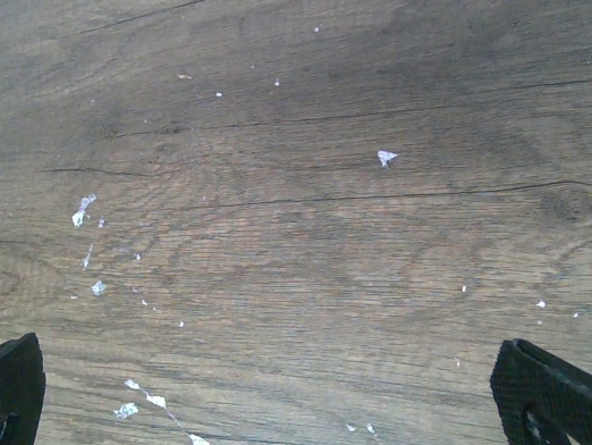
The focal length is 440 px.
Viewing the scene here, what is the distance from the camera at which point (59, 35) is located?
274 mm

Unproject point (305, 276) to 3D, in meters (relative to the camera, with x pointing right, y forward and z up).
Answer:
(0.004, 0.208, -0.025)

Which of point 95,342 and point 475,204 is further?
point 95,342

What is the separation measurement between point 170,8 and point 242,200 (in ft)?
0.411

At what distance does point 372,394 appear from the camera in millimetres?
194

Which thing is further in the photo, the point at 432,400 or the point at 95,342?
the point at 95,342

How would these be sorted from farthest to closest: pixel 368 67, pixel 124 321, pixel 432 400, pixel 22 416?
pixel 124 321 → pixel 368 67 → pixel 432 400 → pixel 22 416

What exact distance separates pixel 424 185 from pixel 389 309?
5.6 cm

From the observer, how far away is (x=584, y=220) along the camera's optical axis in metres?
0.176

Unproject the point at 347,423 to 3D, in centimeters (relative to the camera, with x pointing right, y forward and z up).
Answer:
(2.2, 19.6, -8.8)

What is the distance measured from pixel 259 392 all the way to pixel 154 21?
21.3 centimetres

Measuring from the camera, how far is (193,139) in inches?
9.25

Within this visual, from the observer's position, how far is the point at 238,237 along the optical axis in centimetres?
22.1

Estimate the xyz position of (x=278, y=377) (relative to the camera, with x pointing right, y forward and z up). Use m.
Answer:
(-0.008, 0.207, -0.072)

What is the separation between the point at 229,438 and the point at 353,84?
179 mm

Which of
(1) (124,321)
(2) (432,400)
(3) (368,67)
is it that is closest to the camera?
(2) (432,400)

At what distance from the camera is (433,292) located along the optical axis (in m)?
0.191

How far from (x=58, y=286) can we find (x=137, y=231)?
6.3cm

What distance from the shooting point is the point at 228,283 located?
8.66 inches

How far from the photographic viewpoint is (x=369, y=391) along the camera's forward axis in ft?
0.639

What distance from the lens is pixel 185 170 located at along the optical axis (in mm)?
234

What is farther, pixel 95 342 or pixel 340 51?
pixel 95 342

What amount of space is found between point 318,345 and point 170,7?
205mm
